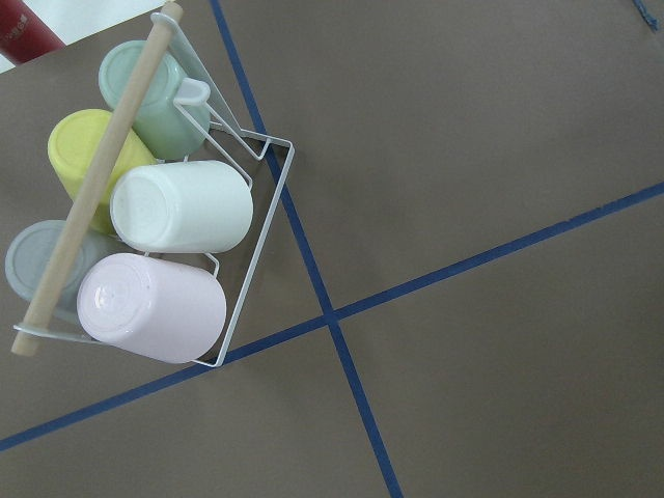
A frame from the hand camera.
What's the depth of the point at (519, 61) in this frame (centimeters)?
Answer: about 48.5 cm
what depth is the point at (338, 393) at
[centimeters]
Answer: about 43.4 cm
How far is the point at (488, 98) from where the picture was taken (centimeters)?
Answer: about 48.0 cm
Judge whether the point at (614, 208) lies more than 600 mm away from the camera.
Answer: nope
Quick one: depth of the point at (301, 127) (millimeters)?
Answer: about 496 mm
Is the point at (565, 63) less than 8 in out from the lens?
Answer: nope
